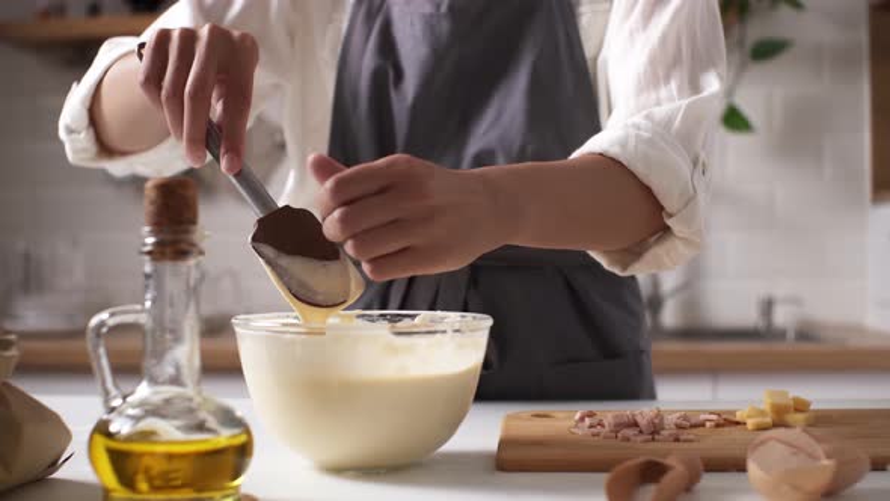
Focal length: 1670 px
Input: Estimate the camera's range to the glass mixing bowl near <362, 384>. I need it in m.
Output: about 1.280 m
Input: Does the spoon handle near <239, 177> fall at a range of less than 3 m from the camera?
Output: yes
